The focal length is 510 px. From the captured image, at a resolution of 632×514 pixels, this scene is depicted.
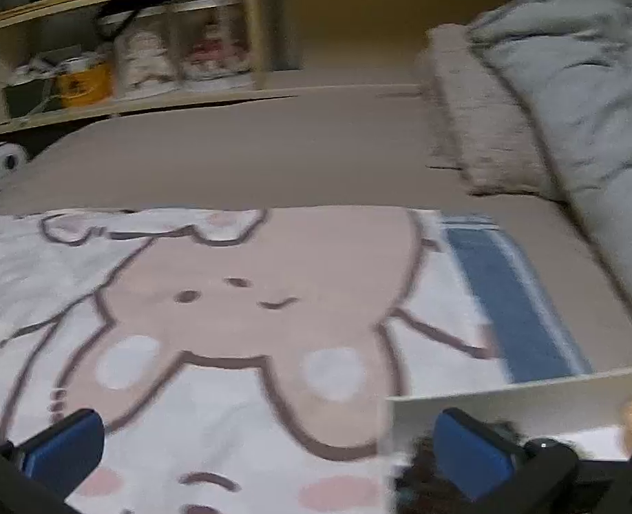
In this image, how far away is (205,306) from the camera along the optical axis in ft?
1.511

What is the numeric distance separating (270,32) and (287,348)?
1.073 meters

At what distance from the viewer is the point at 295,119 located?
0.954 m

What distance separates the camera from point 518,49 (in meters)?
0.668

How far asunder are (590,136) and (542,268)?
18.1cm

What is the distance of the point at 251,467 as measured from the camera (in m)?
0.311

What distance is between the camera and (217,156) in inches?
32.17

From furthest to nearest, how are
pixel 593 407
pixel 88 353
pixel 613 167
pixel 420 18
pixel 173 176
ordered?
pixel 420 18, pixel 173 176, pixel 613 167, pixel 88 353, pixel 593 407

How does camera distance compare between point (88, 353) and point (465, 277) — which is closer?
point (88, 353)

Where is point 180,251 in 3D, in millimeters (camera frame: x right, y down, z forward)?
(-147, -6, 542)

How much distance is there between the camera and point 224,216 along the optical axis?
59.2 cm

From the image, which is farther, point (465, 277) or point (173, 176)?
point (173, 176)

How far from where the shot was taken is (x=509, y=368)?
370 millimetres

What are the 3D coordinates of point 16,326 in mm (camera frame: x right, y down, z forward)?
(-293, 65, 436)

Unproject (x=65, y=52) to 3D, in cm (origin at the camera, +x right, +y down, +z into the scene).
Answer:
(-67.0, -57.1, 120.0)

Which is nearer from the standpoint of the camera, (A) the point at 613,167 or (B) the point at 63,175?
(A) the point at 613,167

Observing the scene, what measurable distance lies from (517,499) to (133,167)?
2.697 ft

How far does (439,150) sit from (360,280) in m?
0.423

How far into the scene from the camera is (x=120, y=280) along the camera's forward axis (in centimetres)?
49.9

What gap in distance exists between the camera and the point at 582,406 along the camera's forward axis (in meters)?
0.301

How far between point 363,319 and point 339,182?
344 millimetres

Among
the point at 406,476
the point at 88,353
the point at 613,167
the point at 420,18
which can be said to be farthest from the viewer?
the point at 420,18

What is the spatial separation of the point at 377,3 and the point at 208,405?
1.151 meters
